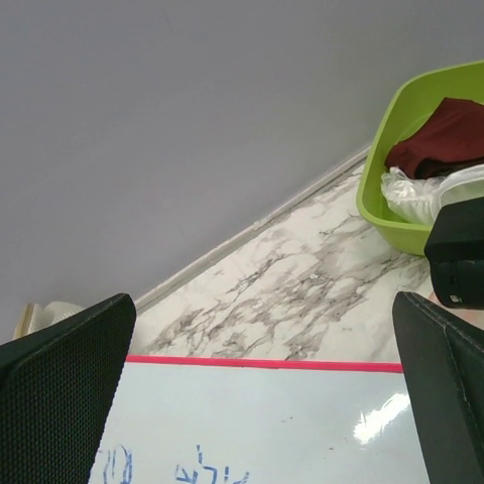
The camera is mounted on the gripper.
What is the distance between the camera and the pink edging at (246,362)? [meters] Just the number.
0.331

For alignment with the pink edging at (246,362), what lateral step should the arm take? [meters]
left 0.021

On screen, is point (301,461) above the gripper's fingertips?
no

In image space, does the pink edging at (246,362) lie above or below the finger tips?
below

